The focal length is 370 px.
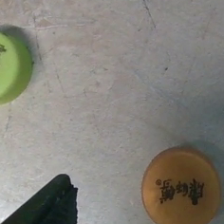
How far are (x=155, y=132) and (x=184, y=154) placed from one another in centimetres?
1.7

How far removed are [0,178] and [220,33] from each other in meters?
0.107

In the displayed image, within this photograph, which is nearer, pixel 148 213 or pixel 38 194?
pixel 38 194

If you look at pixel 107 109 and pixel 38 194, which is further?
pixel 107 109

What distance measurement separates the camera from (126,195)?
15.1cm

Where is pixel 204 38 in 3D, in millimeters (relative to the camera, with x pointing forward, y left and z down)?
(147, -38, -30)

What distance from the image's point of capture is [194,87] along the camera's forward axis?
14.7cm

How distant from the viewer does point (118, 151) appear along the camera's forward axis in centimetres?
15.2

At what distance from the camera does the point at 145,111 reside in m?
0.150

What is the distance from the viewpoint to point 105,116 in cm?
15.4

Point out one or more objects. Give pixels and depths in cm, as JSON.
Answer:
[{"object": "orange cap", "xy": [181, 190], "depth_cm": 13.5}]

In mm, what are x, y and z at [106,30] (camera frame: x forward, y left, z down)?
(155, 2, -34)

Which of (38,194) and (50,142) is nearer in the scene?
(38,194)

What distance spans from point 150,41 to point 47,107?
0.166ft

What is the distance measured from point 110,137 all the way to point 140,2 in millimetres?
57

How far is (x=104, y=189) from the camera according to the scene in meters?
0.153

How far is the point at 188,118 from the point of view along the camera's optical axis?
0.147m

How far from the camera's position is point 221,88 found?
0.474 ft
